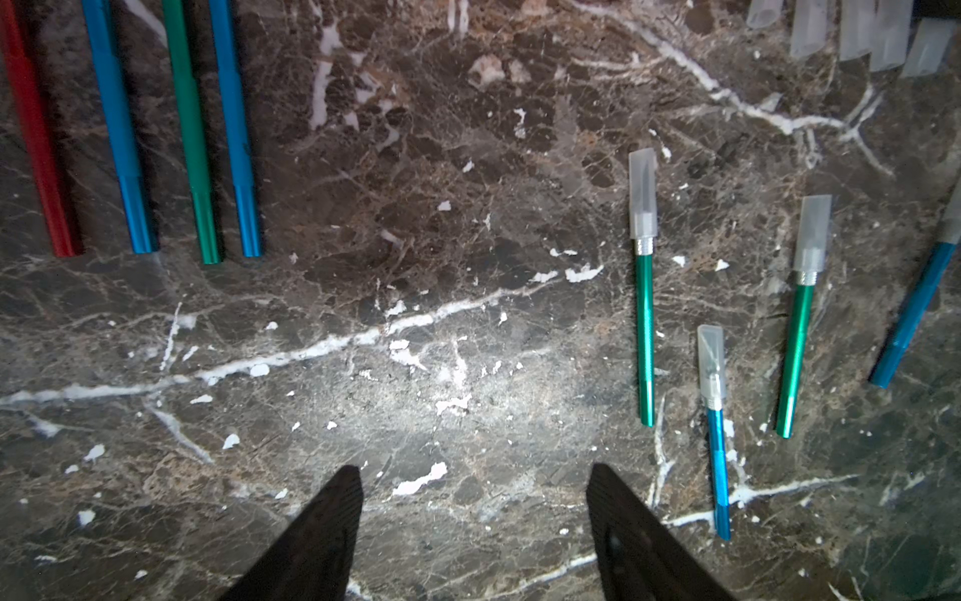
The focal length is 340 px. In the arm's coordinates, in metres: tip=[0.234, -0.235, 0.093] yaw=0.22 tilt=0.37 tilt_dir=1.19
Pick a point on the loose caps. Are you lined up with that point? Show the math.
Loose caps: at (852, 31)
Going straight down, the gripper lands at: (438, 370)
Error right in the picture ~ 0.219 m
Error up in the picture ~ 0.160 m
Picture right, in the arm's axes = (cos(yaw), sin(yaw)) = (cos(0.22), sin(0.22)) = (0.976, 0.218)
Picture up, in the arm's axes = (-sin(yaw), cos(yaw)) = (-0.218, 0.976)
Move = error right * picture right + error up * picture up = 0.219 * (0.976, 0.218) + 0.160 * (-0.218, 0.976) = (0.179, 0.204) m
New position = tip + move = (0.234, -0.235) + (0.179, 0.204) = (0.413, -0.031) m
Distance to move = sqrt(0.179**2 + 0.204**2) = 0.271 m
Lined up (within 0.02 m)? 0.271 >= 0.02, so no
